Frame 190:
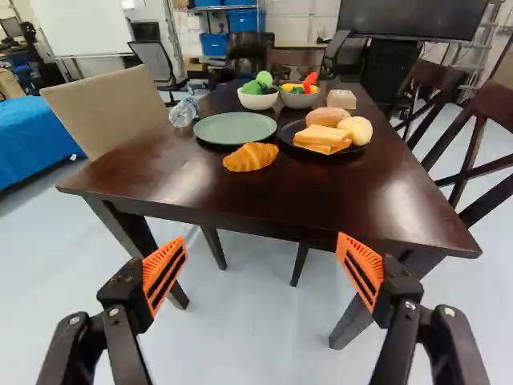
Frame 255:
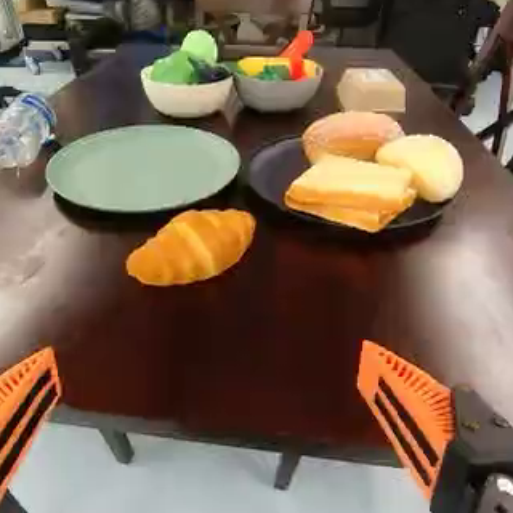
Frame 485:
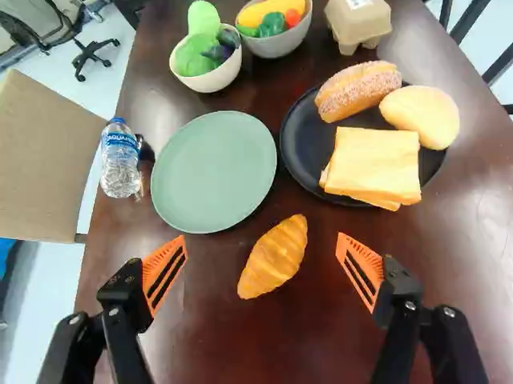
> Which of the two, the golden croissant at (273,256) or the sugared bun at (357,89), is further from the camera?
sugared bun
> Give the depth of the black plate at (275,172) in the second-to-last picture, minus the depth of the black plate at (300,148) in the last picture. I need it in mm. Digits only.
174
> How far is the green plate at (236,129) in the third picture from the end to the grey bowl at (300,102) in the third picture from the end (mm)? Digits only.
302
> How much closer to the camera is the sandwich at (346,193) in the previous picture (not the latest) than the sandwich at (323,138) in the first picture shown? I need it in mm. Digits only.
62
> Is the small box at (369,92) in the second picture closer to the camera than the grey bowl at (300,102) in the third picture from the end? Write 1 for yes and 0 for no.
1
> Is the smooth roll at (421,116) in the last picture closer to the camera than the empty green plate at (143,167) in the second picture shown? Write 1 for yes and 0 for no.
1
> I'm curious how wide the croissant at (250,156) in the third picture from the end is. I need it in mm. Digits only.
65
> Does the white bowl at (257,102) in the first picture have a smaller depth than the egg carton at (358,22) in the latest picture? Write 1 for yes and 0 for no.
0
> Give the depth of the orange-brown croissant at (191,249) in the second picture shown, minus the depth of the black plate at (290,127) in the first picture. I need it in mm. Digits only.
-263
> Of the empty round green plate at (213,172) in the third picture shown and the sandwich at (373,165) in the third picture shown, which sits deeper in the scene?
empty round green plate
